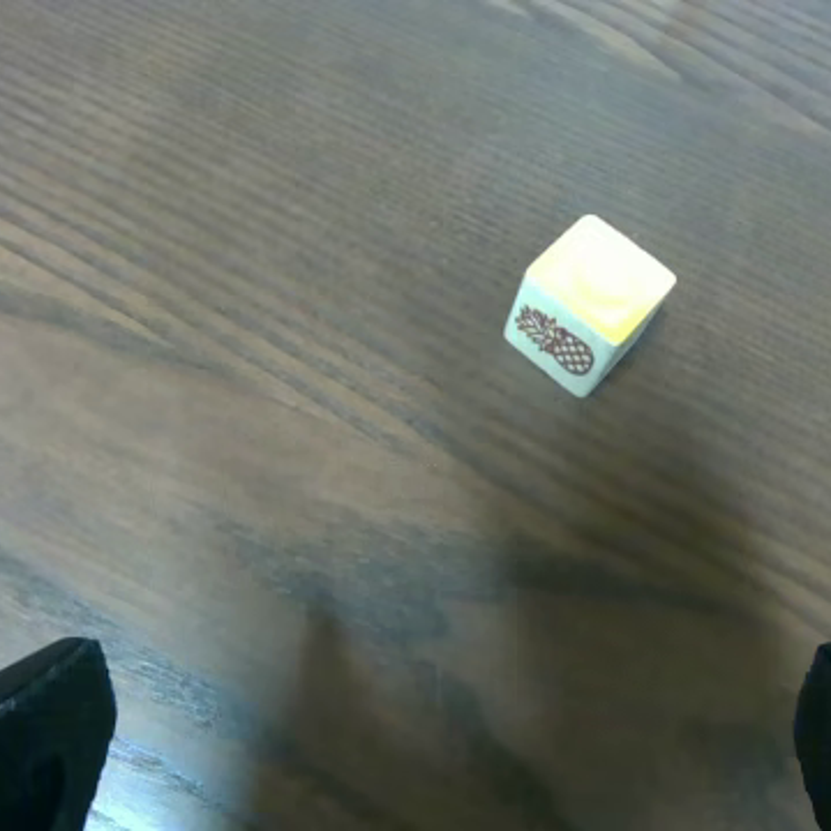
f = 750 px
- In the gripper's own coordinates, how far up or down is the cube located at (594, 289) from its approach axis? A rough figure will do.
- Jog 2 cm up.
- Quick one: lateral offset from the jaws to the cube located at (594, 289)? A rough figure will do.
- Roughly 4 cm to the right for the cube located at (594, 289).
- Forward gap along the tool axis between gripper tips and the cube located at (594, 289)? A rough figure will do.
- 11 cm in the pointing direction.
